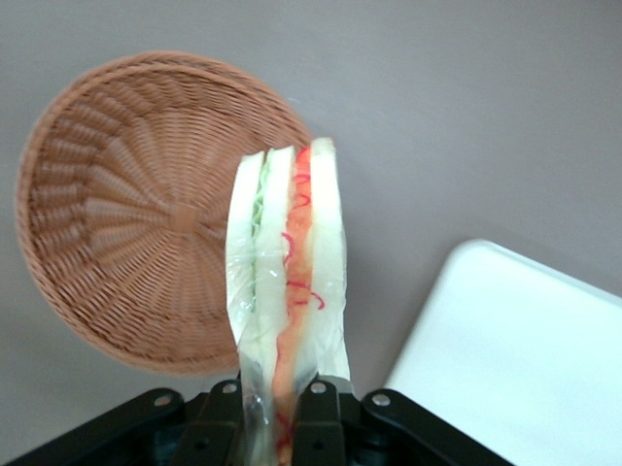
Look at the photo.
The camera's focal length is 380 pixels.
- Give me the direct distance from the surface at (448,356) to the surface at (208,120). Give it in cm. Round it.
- 35 cm
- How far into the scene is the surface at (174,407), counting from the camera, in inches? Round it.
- 4 in
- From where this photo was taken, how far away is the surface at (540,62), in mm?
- 359 mm
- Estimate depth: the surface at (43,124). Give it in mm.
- 328 mm
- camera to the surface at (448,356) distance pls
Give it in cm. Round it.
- 41 cm
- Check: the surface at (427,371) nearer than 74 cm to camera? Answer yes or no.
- yes
